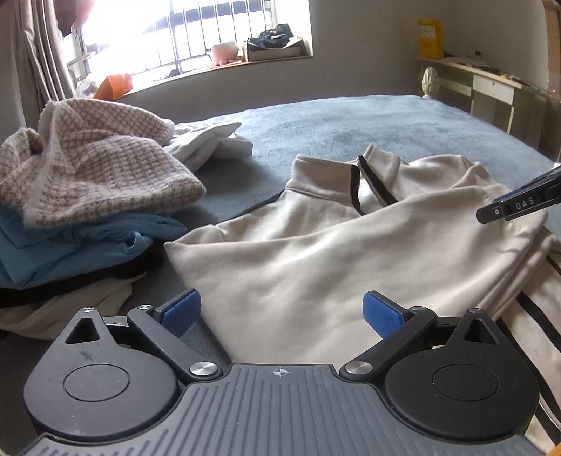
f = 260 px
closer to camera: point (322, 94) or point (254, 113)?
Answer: point (254, 113)
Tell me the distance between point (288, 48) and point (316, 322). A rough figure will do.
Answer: about 1.64 meters
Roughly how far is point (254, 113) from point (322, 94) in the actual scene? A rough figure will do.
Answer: about 0.87 meters
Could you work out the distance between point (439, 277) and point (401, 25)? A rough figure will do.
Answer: about 1.76 meters
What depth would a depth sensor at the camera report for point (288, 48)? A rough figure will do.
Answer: about 1.32 meters
